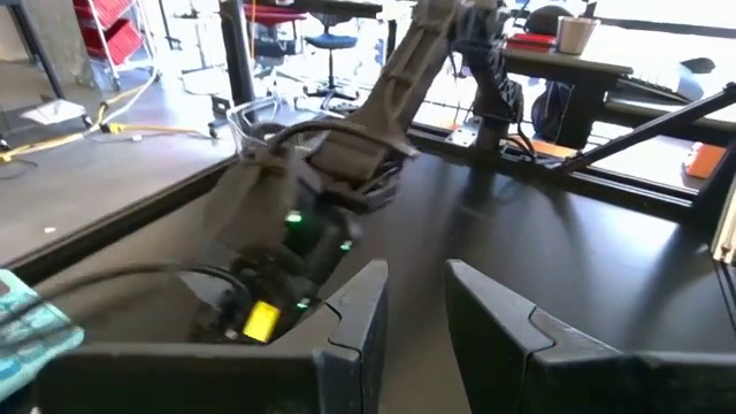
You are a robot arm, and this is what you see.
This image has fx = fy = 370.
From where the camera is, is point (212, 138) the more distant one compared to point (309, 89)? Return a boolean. false
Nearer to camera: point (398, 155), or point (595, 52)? point (398, 155)
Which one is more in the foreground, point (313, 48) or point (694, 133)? point (694, 133)
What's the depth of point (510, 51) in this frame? approx. 97.2 centimetres
